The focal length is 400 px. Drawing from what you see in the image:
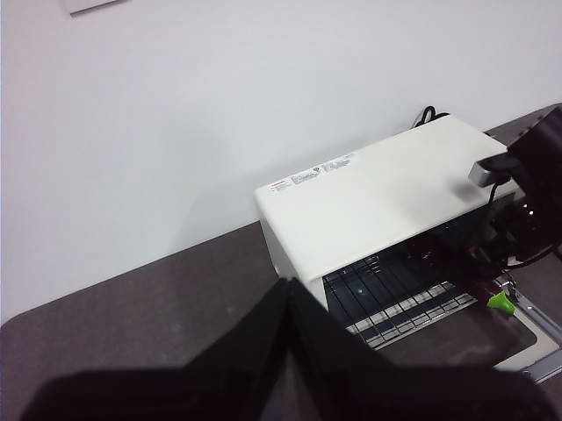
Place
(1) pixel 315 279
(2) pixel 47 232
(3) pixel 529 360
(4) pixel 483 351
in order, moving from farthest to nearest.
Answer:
(2) pixel 47 232 > (4) pixel 483 351 > (3) pixel 529 360 > (1) pixel 315 279

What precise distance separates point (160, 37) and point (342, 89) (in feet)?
1.12

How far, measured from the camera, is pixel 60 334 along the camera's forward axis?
0.74m

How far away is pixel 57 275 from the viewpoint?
78.3 centimetres

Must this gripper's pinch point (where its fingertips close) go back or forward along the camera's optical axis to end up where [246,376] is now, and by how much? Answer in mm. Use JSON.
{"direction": "back", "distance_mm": 54}

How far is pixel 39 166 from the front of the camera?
2.139 ft

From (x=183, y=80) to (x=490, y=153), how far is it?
485mm

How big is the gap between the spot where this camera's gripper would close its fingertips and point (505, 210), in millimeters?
439

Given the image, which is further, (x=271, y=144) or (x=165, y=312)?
(x=271, y=144)

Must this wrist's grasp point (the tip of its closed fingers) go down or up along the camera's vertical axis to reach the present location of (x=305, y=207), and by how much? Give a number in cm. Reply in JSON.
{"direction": "up", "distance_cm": 3.5}

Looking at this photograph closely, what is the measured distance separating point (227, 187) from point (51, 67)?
1.166ft

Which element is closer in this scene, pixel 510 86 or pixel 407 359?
pixel 407 359

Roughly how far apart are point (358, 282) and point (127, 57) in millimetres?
503

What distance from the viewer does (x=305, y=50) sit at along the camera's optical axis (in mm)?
699

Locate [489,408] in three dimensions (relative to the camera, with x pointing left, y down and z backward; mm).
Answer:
(-26, 25, -51)

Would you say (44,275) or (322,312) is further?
(44,275)

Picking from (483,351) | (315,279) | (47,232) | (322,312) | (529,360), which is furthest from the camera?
(47,232)

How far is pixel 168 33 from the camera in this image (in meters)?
0.61

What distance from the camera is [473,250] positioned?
52.4 centimetres

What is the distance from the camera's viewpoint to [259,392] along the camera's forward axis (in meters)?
0.08

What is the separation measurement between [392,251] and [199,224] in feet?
1.30

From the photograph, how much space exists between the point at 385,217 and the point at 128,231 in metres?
0.52

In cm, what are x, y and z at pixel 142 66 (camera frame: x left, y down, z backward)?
(22.5, -22.5, -62.1)

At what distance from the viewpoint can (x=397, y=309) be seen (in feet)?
1.99

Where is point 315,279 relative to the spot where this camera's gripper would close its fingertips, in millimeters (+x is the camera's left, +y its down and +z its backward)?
(-32, 50, -342)

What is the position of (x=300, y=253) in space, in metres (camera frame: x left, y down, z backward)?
(-0.016, 0.052, -0.491)

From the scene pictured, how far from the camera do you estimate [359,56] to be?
74.3 centimetres
